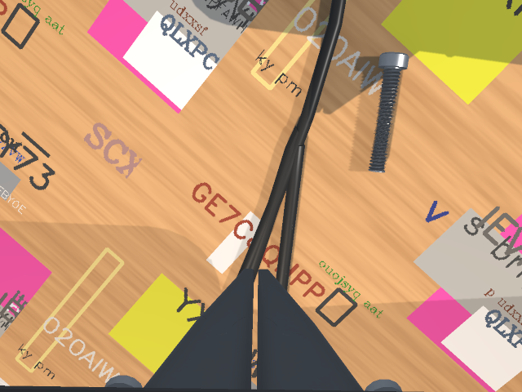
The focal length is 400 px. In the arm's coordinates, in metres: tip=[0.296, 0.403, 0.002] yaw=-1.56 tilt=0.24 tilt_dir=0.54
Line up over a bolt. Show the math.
Bolt: pixel (386, 104)
Spot straight below the gripper: (272, 230)
Gap right in the image ≈ 0.038 m
Gap up in the image ≈ 0.047 m
Image right, in the arm's axes = (cos(yaw), sin(yaw)) = (cos(-1.56), sin(-1.56)) = (0.011, -1.000)
Image up, in the arm's axes = (-sin(yaw), cos(yaw)) = (1.000, 0.011)
Move = gap right × image right + gap up × image up = 0.038 × (0.011, -1.000) + 0.047 × (1.000, 0.011) = (0.047, -0.037) m
New position = tip + move = (0.296, 0.403) + (0.047, -0.037) = (0.343, 0.366) m
Length of the move = √(0.047² + (-0.037)²) = 0.060 m
Lined up before the move (within 0.02 m)? 0.060 ≥ 0.02, so no
